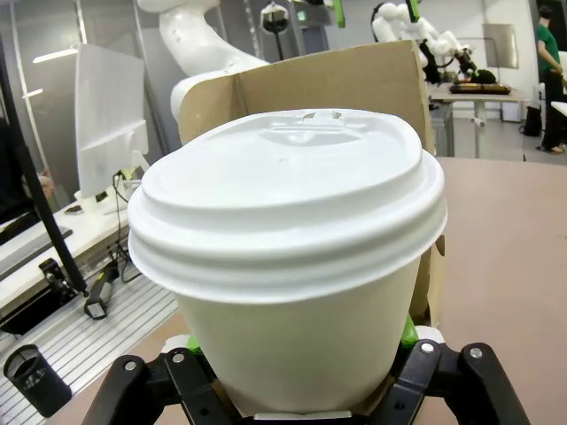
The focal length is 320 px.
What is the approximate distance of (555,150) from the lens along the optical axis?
2996 millimetres

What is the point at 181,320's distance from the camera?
0.333m

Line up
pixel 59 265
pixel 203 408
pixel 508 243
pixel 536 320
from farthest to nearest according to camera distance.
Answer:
pixel 59 265
pixel 508 243
pixel 536 320
pixel 203 408

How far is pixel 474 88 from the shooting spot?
1.616 meters

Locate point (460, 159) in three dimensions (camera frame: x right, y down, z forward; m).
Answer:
(0.380, -0.128, 0.616)

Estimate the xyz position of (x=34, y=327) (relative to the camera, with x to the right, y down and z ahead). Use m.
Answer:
(-0.618, 0.267, 0.593)

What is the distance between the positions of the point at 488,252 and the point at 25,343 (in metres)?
0.897

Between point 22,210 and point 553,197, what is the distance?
1.703 meters

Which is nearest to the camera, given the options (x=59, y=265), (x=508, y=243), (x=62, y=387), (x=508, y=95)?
(x=508, y=243)

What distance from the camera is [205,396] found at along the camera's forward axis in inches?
3.17

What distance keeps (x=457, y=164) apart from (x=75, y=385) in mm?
851

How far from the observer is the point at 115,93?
2.657 feet

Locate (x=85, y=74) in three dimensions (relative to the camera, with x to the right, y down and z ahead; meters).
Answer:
(-0.449, -0.327, 0.580)

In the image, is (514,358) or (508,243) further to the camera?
(508,243)

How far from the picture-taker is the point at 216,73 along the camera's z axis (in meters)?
0.596

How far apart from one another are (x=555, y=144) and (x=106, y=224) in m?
4.650

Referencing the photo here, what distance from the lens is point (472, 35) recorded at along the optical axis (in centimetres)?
443.9

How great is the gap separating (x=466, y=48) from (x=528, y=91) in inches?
170.09

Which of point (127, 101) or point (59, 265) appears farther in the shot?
point (127, 101)

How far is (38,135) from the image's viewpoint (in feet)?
6.723

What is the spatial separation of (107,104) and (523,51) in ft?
20.579

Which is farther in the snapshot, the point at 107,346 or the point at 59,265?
the point at 59,265

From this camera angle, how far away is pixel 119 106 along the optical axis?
85.3 cm
